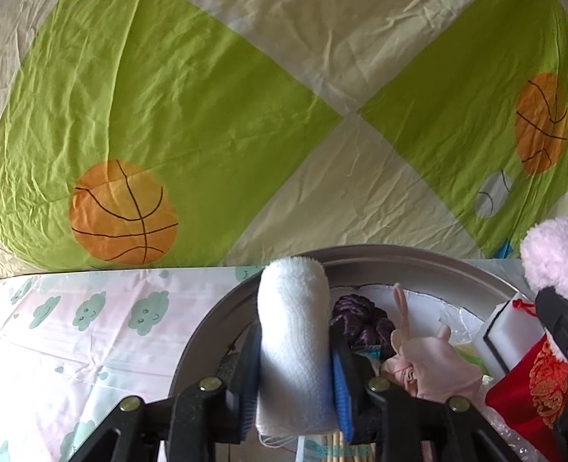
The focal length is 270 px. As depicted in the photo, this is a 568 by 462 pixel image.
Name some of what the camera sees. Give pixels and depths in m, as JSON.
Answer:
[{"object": "purple scrunchie", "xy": [361, 320], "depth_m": 0.187}, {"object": "rolled white towel", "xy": [293, 317], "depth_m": 0.102}, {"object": "white block", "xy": [506, 331], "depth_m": 0.114}, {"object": "pink glove", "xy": [429, 361], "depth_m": 0.115}, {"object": "round grey basin", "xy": [214, 313], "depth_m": 0.164}]

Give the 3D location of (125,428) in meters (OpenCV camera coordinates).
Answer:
(-0.046, 0.052, 0.049)

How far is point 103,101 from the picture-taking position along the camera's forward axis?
0.638ft

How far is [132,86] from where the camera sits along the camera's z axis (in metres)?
0.193

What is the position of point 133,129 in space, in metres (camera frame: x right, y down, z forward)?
(-0.140, -0.100, 0.213)

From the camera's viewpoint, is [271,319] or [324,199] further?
[324,199]

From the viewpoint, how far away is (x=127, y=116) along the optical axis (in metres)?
0.206

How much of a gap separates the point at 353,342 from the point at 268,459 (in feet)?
0.333

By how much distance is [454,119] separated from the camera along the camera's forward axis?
243mm

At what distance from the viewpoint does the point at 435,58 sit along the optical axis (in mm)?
200

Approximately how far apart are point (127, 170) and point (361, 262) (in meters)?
0.246

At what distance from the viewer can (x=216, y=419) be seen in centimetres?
6.4

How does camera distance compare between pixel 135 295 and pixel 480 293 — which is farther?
pixel 135 295

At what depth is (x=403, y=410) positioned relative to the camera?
0.059 metres

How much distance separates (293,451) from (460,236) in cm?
33.0

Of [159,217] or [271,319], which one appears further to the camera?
[159,217]

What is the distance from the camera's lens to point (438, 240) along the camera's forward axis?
1.027 feet
